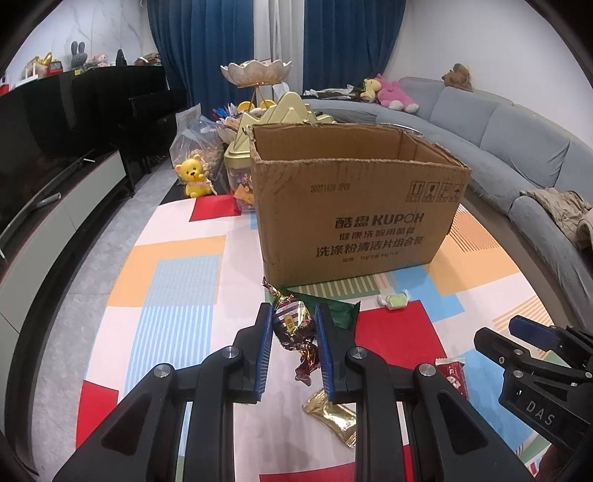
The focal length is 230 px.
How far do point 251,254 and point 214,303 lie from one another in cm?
8.7

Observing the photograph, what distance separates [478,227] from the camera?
36.2 centimetres

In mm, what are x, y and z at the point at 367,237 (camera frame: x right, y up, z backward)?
(75, 14, -224)

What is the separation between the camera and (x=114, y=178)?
1126 mm

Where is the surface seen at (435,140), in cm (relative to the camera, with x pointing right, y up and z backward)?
(80.8, 63.4, -100.2)

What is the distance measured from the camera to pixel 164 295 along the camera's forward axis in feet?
0.83

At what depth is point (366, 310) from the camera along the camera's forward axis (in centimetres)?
23.8

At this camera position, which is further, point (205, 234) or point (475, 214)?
point (475, 214)

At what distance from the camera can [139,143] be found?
4.724 feet

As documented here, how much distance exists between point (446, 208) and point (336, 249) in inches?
5.49

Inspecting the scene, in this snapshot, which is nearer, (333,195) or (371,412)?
(371,412)

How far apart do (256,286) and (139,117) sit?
1.69 m

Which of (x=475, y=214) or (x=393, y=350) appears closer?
(x=393, y=350)

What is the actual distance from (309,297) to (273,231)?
0.09 meters

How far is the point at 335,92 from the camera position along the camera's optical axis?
1.73m

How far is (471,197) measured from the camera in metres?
0.84

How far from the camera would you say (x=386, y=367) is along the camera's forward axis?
2.65 inches
